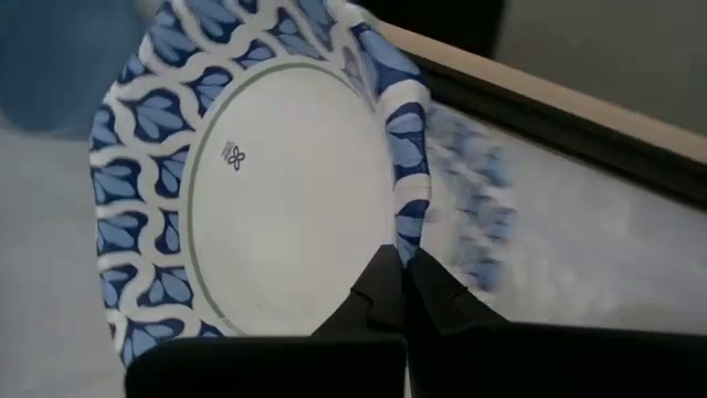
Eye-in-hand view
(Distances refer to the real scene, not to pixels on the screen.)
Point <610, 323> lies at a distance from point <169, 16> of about 271 millimetres.
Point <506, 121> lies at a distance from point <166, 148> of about 199 millimetres.
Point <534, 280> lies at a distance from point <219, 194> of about 184 millimetres.
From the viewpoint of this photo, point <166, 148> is 173 millimetres away.
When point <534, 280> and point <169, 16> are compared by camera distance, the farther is point <534, 280>.
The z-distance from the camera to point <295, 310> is 160 millimetres.
